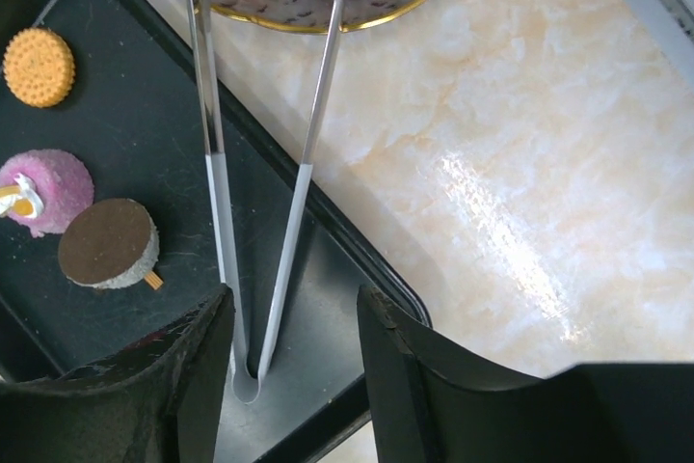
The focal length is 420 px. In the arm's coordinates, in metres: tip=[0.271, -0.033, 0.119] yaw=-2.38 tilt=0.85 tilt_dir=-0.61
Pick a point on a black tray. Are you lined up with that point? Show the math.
Black tray: pixel (43, 323)
Spot straight below the gripper: (339, 262)
Gap right in the image ≈ -0.212 m
Gap up in the image ≈ -0.051 m
Image right, in the arm's axes = (cos(yaw), sin(yaw)) = (cos(-2.38), sin(-2.38)) = (-0.724, -0.690)
Image up, in the arm's axes = (-sin(yaw), cos(yaw)) = (0.690, -0.724)
Move = gap right × image right + gap up × image up = -0.212 × (-0.724, -0.690) + (-0.051) × (0.690, -0.724) = (0.118, 0.183) m
Goal = tip + move = (0.271, -0.033) + (0.118, 0.183) = (0.389, 0.150) m
Length of the move = √(0.118² + 0.183²) = 0.218 m
Lined up (within 0.02 m)? 0.218 ≥ 0.02, so no
